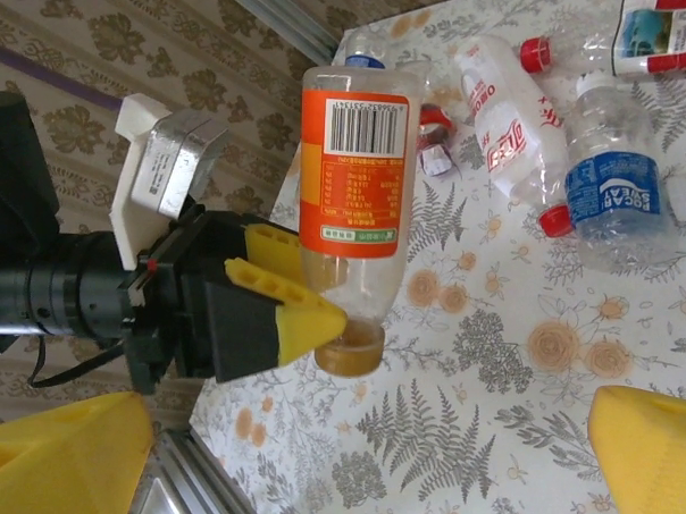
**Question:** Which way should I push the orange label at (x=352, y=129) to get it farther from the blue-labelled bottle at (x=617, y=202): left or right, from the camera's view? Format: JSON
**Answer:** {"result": "left"}

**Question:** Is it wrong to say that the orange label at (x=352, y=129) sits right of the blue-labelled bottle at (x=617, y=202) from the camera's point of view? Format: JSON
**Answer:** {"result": "yes"}

